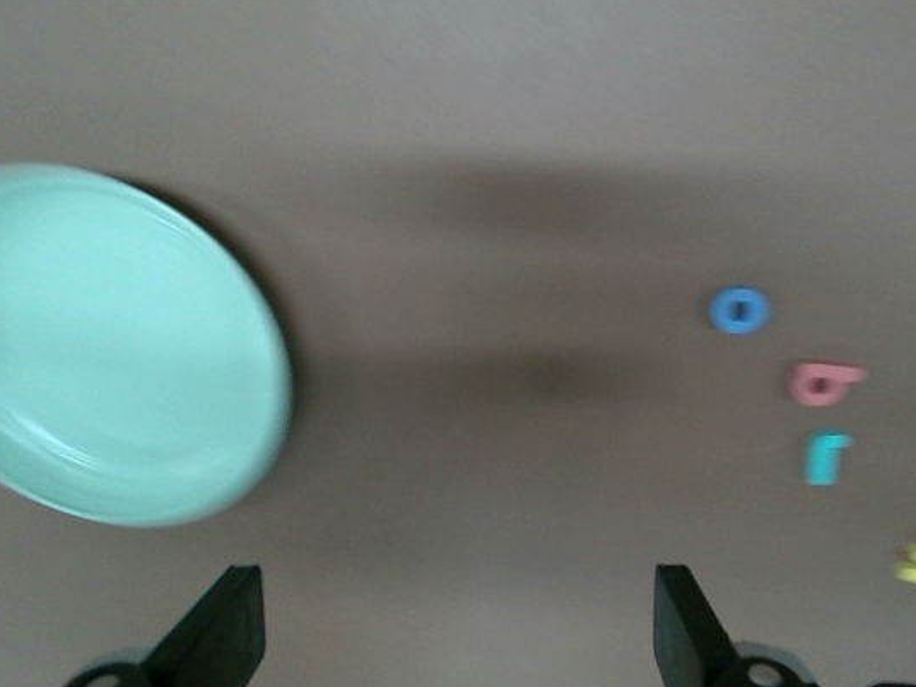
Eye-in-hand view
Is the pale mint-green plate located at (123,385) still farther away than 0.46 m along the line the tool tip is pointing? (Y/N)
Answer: N
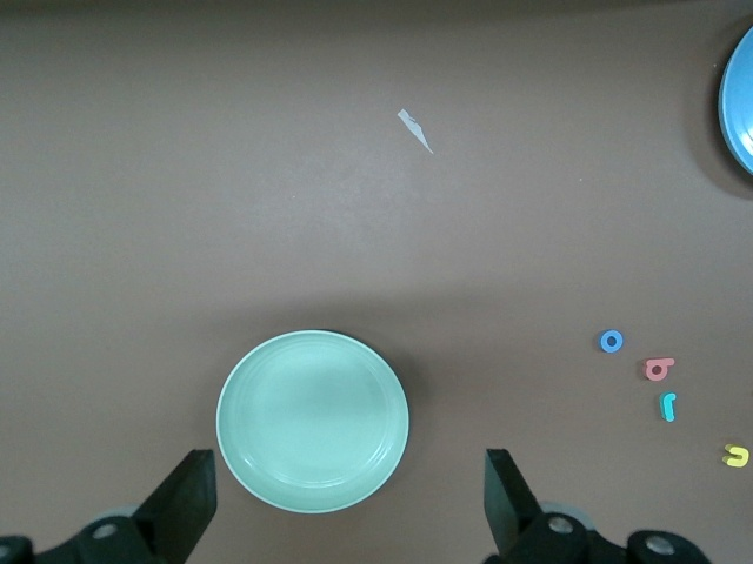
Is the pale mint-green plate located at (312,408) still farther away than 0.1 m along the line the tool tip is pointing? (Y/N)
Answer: Y
